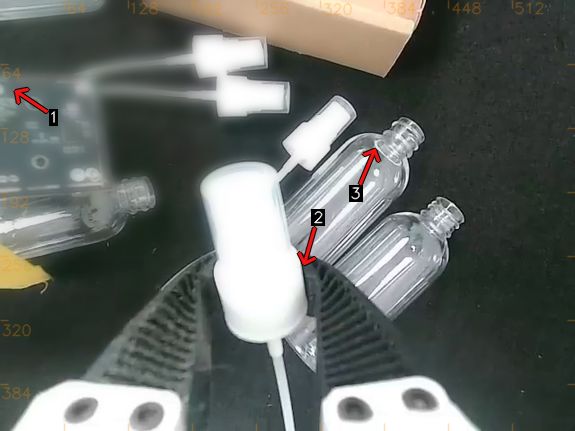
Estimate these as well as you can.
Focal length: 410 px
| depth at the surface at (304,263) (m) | 0.131 |
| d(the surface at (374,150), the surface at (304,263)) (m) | 0.108 |
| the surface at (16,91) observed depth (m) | 0.157 |
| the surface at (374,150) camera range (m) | 0.217 |
